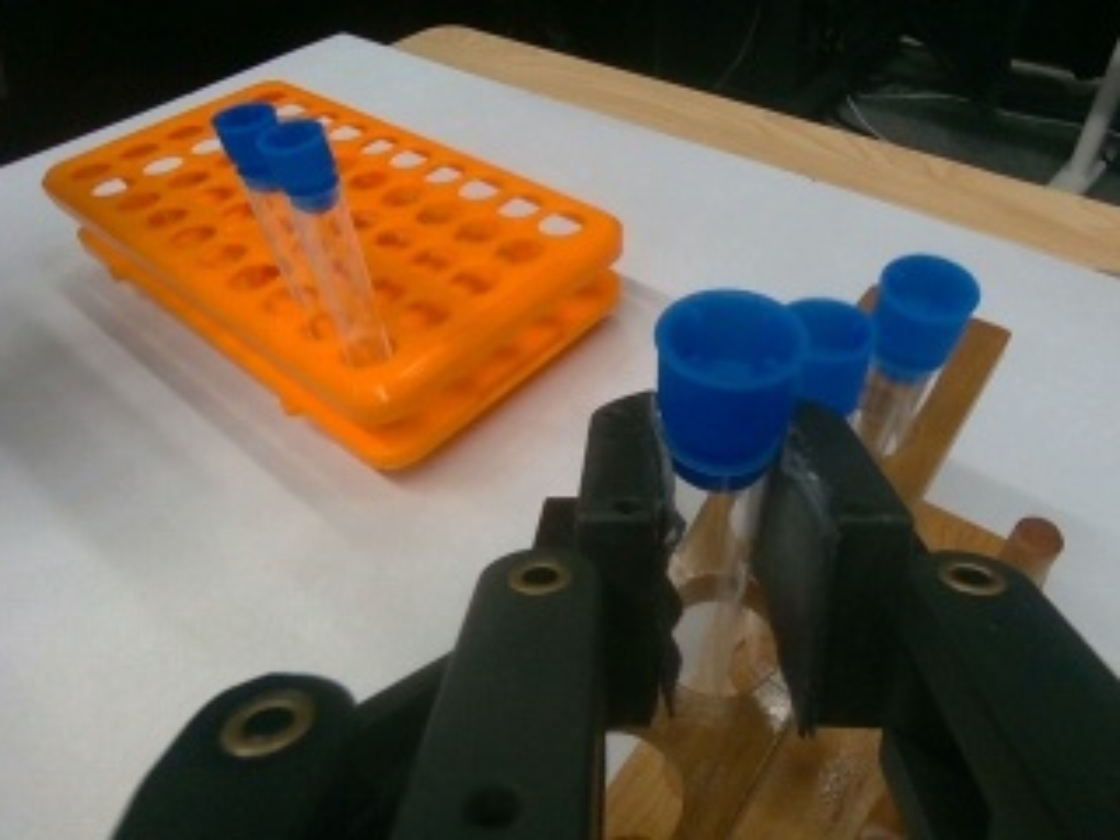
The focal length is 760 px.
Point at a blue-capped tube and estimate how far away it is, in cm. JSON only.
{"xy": [295, 145], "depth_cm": 18.8}
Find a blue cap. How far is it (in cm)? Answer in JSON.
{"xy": [733, 337], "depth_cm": 7.6}
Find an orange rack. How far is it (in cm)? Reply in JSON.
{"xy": [491, 253], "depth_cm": 27.3}
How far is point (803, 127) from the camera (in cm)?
47.5
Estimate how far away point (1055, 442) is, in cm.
26.3
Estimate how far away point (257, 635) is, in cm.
22.5
